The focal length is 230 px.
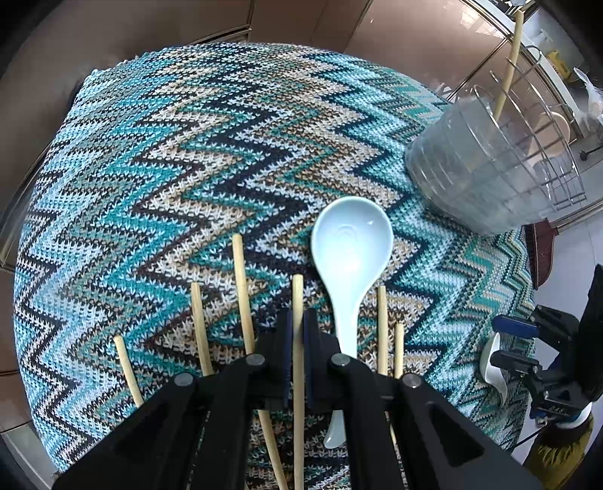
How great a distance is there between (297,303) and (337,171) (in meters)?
0.093

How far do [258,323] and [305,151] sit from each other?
0.115m

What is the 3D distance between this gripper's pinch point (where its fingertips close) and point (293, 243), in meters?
0.041

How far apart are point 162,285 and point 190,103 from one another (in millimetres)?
138

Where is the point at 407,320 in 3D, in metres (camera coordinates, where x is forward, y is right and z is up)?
(0.138, 0.073, -0.044)

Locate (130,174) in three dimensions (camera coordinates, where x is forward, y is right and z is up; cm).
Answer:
(11.6, -11.0, 5.2)

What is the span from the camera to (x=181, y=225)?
0.388 feet

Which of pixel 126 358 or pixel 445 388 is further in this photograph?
pixel 445 388

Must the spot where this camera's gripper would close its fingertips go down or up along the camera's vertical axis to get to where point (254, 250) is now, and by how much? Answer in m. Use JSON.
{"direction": "up", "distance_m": 0.037}

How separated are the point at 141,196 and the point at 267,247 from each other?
0.282 feet

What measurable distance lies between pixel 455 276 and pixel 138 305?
0.735ft

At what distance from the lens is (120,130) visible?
0.393ft

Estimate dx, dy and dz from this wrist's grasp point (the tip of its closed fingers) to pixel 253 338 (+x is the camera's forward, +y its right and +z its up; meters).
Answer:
(-0.020, -0.022, -0.008)

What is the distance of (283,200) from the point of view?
5.37 inches

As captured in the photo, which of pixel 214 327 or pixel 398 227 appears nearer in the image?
pixel 214 327

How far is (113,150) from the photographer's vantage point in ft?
0.379

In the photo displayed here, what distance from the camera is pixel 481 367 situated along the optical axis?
0.146m

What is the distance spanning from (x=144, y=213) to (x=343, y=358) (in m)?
0.130

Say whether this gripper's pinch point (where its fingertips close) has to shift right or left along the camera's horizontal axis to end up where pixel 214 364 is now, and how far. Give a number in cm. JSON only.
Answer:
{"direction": "left", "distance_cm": 4.4}

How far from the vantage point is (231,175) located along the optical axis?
13.2cm

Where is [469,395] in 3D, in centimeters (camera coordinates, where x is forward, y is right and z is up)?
(13.6, 15.5, -12.9)

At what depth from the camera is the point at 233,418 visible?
5.1 cm

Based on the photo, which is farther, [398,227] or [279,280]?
[398,227]

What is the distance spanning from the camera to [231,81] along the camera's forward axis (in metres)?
0.152

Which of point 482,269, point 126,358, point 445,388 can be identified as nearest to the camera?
point 126,358

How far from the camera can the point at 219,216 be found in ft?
0.409

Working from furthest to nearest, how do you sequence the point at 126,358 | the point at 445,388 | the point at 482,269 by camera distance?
the point at 482,269, the point at 445,388, the point at 126,358
